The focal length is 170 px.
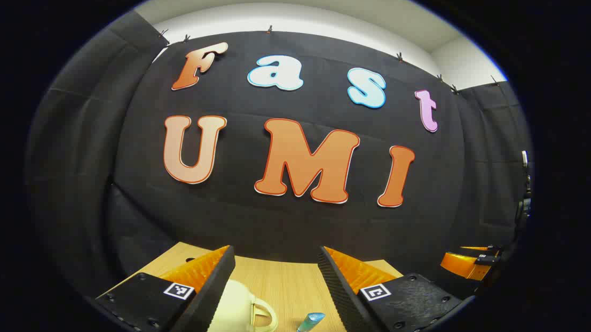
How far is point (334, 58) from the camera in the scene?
575mm

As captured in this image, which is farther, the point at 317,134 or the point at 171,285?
the point at 317,134

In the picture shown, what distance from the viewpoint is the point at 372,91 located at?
57.3 centimetres

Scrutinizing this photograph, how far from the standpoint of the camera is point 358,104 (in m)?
0.600

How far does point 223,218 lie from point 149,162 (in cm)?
46.6

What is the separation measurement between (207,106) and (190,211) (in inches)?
20.17

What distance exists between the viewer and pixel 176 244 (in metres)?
0.613

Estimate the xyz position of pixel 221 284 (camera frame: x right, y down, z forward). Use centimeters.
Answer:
(-5.1, 9.8, 8.7)

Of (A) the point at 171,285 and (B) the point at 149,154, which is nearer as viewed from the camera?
(A) the point at 171,285

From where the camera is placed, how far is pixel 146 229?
57.7cm

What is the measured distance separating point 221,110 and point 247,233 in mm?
579

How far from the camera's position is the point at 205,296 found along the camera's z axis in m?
0.058

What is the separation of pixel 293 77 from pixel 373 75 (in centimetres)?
33.3

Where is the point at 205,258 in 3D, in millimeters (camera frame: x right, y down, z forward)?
(-69, 82, 100)

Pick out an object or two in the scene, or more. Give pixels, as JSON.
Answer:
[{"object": "counter", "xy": [284, 278]}, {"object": "small cream suitcase", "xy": [236, 316]}, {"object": "little blue bottle", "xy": [309, 323]}]

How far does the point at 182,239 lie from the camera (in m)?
0.636

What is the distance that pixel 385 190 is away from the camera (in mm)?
619
